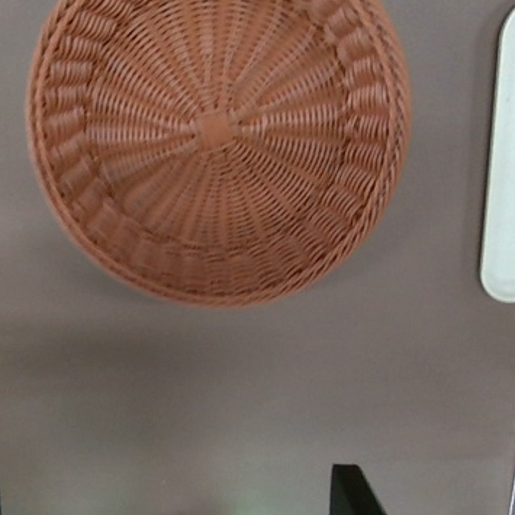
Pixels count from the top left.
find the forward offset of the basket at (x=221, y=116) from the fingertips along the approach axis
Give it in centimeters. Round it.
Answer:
Approx. 33 cm.
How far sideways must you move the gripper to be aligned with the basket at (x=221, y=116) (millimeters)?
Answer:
My estimate is 22 mm to the right.
